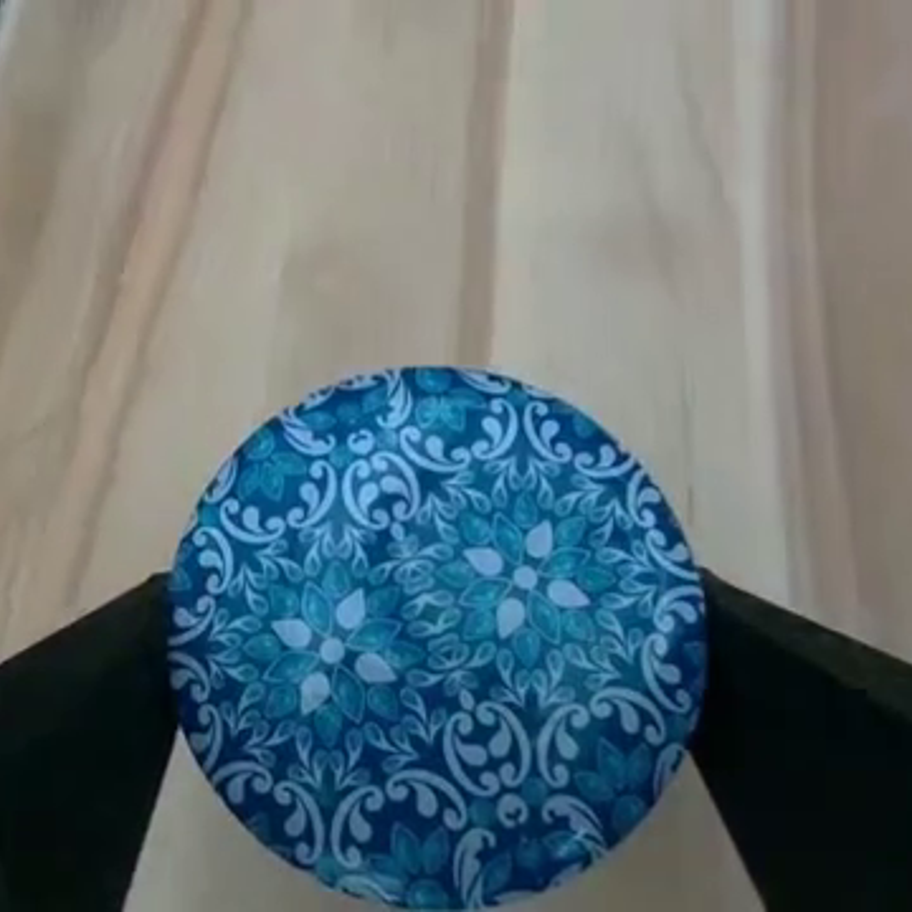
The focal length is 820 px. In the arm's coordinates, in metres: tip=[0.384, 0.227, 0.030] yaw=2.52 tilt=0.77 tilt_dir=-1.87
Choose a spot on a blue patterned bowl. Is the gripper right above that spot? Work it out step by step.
Blue patterned bowl: at (434, 629)
Where the gripper would land: (422, 600)
Gap right in the picture: about 0.003 m
Gap up in the picture: about -0.006 m
Picture right, in the arm's axes = (cos(yaw), sin(yaw)) = (cos(2.52), sin(2.52)) = (-0.813, 0.582)
Picture up, in the arm's axes = (-sin(yaw), cos(yaw)) = (-0.582, -0.813)
Move = gap right * picture right + gap up * picture up = 0.003 * (-0.813, 0.582) + (-0.006) * (-0.582, -0.813) = (0.001, 0.007) m
Target = tip + move = (0.384, 0.227) + (0.001, 0.007) = (0.385, 0.234) m
Distance to move = sqrt(0.001^2 + 0.007^2) = 0.007 m
Lined up (within 0.02 m)? 0.007 < 0.02, so yes
